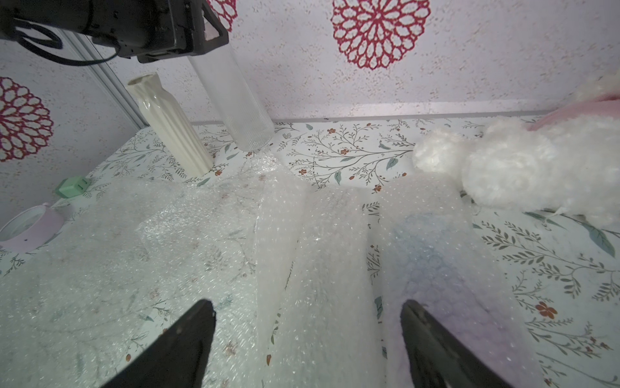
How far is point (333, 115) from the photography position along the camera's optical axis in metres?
0.547

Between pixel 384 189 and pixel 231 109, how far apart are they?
30.1cm

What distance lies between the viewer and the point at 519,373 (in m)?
0.124

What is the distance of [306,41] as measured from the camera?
1.509ft

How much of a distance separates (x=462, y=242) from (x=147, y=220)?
1.584 feet

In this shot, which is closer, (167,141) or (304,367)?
(304,367)

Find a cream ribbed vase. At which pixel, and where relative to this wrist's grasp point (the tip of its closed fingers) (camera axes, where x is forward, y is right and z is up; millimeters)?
(167, 123), offset (282, -245, 158)

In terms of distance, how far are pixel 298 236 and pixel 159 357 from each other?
185 mm

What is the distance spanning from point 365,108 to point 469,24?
0.221 meters

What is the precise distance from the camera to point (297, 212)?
0.252m

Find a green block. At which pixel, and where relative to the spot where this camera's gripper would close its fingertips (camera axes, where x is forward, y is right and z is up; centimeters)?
[72, 186], offset (39.3, -53.2, 5.9)

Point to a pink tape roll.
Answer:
[30,228]

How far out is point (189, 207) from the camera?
0.403 meters

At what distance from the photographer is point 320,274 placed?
204 mm

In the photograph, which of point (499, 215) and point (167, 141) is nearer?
point (499, 215)

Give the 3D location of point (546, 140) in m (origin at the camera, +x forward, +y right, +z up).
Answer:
(0.182, 0.201, 0.039)

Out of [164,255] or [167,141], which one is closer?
[164,255]

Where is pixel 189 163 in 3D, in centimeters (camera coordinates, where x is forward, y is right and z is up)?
(43.7, -23.8, 5.0)

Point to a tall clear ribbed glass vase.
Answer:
(234, 97)

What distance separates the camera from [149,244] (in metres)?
0.365

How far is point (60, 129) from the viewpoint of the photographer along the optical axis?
55.2 cm
